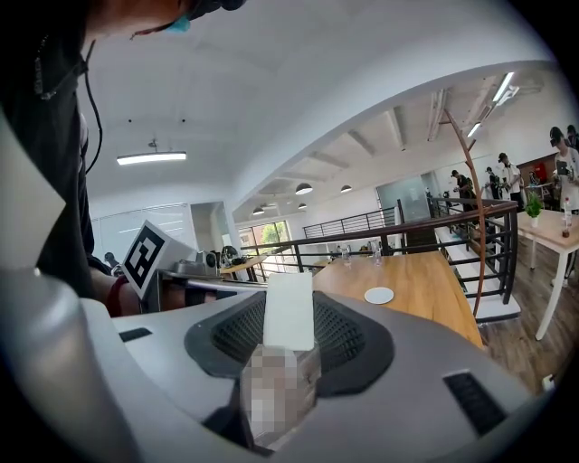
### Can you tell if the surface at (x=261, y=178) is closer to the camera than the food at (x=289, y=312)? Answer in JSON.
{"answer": false}

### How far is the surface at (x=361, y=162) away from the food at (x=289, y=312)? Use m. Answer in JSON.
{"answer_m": 7.08}

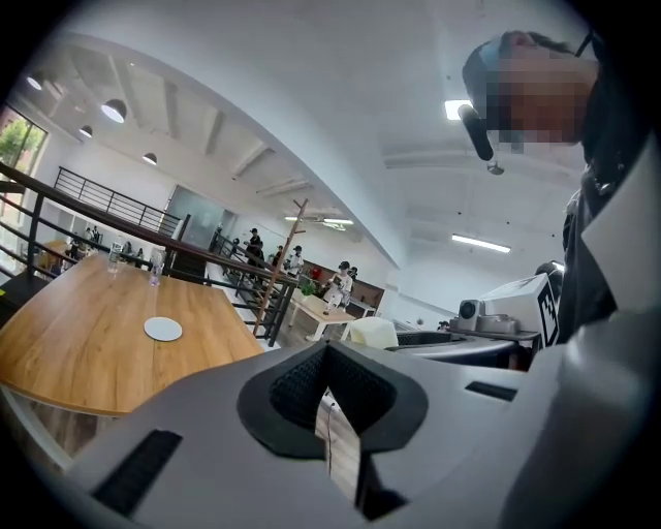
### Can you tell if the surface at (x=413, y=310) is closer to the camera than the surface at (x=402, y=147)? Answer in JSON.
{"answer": false}

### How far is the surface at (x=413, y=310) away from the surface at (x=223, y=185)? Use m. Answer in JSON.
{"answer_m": 7.53}

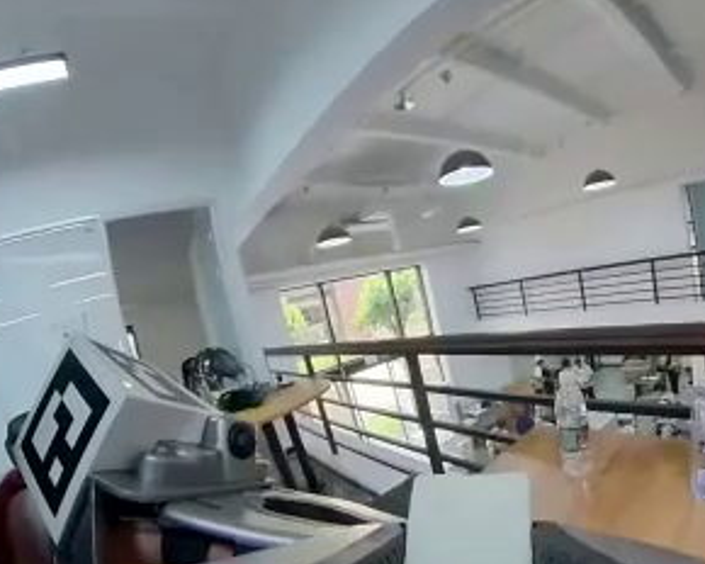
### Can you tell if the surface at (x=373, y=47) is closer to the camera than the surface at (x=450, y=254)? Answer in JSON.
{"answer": true}

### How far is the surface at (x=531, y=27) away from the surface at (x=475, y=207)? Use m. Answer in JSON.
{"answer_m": 3.99}

